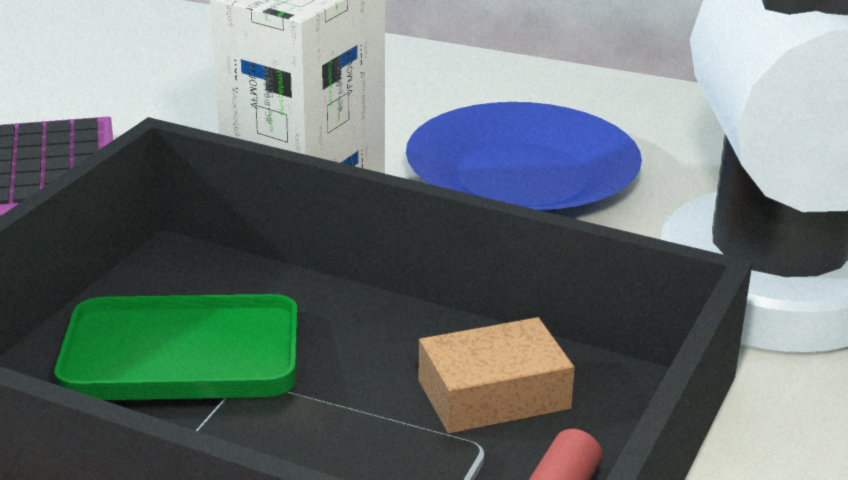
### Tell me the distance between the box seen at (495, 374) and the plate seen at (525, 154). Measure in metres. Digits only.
0.308

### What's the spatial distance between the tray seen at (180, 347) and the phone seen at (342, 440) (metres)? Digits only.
0.121

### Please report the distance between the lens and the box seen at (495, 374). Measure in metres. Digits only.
0.737

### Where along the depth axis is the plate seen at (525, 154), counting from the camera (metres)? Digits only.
1.014

